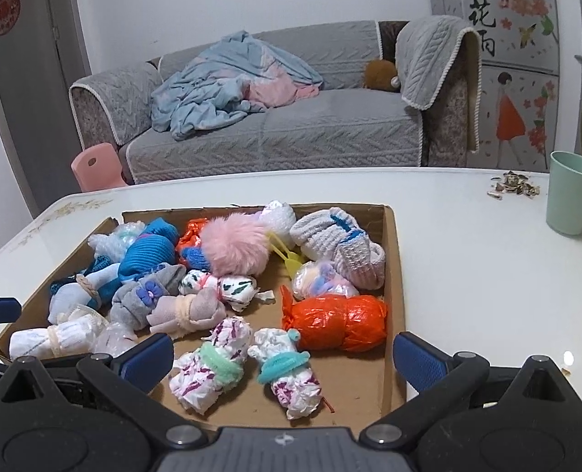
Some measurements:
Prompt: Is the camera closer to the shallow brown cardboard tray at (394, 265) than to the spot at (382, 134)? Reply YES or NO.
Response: YES

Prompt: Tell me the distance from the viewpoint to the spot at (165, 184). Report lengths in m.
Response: Somewhere near 0.569 m.

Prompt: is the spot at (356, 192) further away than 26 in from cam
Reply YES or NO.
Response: NO

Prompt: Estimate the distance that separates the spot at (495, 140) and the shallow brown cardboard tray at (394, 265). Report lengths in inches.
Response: My estimate is 53.0 in.

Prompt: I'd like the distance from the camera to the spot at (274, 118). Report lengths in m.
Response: Roughly 1.200 m from the viewpoint.

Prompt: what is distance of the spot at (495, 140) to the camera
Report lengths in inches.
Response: I'd estimate 47.9 in.

